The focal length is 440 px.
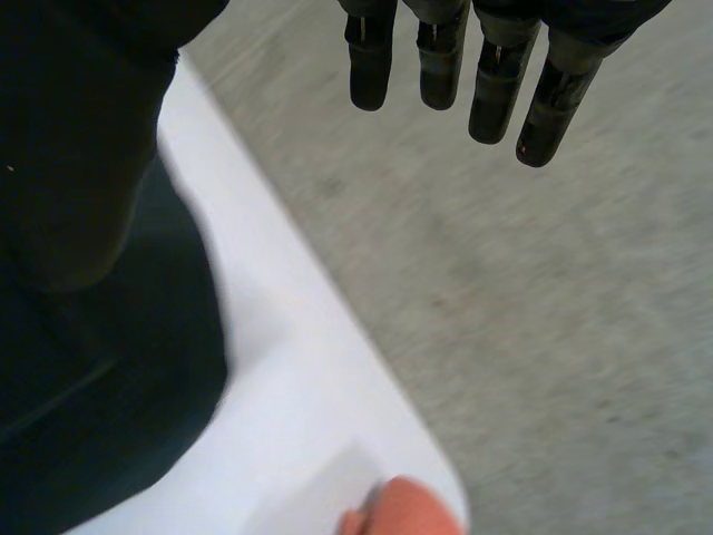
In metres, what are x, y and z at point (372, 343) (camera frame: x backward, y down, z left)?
(-0.590, 0.107, -0.027)

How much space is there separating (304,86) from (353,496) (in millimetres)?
468

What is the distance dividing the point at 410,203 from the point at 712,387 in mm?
405

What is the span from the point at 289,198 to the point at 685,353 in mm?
512

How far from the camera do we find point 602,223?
0.499m

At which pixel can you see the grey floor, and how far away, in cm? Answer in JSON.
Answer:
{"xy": [535, 313], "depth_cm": 53.3}

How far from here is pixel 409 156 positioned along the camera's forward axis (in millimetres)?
542

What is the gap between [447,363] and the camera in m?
0.570

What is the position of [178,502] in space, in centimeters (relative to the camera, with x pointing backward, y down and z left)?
(-22.0, 12.1, 8.8)

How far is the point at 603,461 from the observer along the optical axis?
540mm

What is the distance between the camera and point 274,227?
52.7 cm

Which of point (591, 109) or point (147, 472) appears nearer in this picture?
point (147, 472)

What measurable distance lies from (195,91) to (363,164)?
0.764 feet

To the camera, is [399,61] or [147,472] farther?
[399,61]

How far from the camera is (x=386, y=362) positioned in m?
0.591

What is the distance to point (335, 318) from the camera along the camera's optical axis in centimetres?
53.3

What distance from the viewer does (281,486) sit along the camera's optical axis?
0.288 meters

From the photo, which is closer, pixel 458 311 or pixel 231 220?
pixel 231 220
